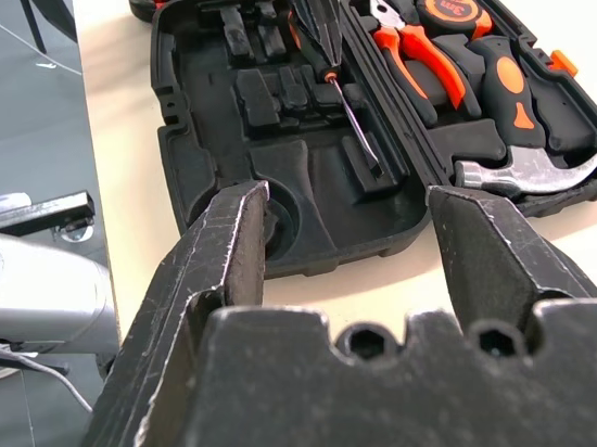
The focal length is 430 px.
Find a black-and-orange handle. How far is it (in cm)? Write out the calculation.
Pixel: (506, 94)
Opposite edges: (482, 102), (529, 87)
Apparent size = √((529 − 482)² + (102 − 87)²) = 49 px
Real size ≈ 3.5 cm
Depth = focal length × real size ÷ apparent size = 430 × 3.5 ÷ 49 = 30.7 cm
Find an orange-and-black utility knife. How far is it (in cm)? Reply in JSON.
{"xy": [397, 39], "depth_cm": 32.6}
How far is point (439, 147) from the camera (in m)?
0.272
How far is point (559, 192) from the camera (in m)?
0.263
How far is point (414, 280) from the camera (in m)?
0.242
